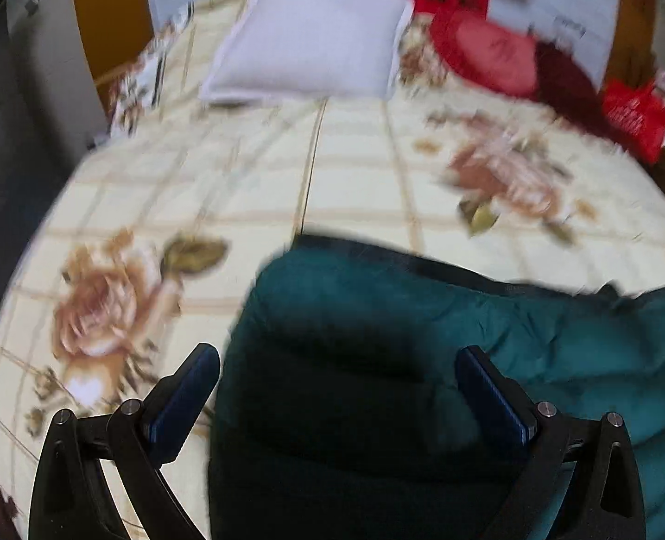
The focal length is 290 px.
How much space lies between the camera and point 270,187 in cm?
29.7

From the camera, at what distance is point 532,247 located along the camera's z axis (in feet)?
0.785

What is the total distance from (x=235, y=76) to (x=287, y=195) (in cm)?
36.2

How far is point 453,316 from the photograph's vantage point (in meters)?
0.166

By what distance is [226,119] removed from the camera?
16.84 inches

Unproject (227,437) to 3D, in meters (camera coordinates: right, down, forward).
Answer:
(-0.064, 0.101, 0.143)

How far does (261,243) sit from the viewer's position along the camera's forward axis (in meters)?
0.249

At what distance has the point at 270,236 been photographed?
0.254m

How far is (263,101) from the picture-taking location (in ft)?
1.532

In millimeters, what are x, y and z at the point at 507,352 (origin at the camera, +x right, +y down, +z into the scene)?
(117, 55, 160)

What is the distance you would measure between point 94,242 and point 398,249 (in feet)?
1.161

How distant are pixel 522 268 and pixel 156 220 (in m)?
0.383

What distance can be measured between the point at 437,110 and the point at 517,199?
243 millimetres

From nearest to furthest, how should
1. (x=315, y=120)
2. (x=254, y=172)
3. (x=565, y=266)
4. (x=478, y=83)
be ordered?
(x=565, y=266) → (x=254, y=172) → (x=315, y=120) → (x=478, y=83)

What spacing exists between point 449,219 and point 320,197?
132mm

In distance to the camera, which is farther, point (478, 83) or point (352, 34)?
point (478, 83)

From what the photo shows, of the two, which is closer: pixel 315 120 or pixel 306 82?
pixel 315 120

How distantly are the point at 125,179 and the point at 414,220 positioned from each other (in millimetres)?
389

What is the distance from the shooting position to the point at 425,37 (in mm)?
607

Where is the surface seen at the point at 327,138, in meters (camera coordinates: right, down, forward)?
(-0.008, -0.179, 0.360)

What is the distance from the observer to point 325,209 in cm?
27.3

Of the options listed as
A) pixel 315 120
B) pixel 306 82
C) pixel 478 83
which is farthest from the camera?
pixel 478 83

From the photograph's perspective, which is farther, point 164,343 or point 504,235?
point 504,235
